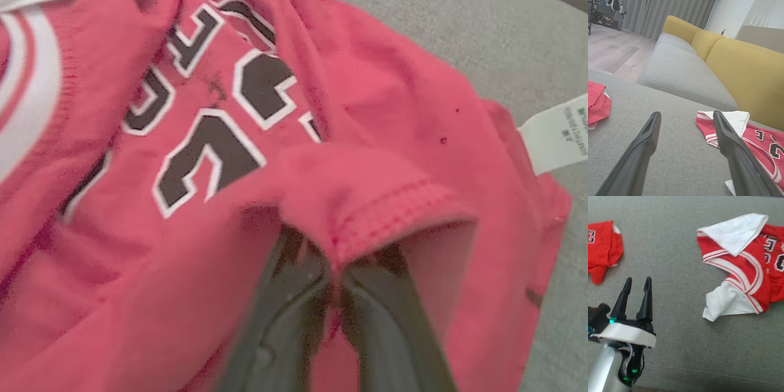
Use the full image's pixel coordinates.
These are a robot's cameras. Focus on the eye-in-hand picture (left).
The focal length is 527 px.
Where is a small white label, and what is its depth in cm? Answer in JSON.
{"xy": [567, 133], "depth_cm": 20.5}
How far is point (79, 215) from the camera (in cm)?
17.5
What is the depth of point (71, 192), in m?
0.180
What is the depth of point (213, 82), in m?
0.195
